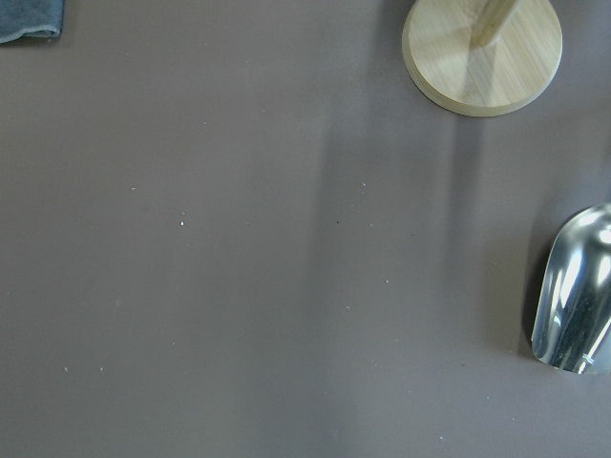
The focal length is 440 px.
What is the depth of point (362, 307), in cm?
39.9
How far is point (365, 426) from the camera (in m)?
0.384
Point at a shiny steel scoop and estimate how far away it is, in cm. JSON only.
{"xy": [571, 341], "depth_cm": 36.9}
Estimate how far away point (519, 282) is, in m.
0.393
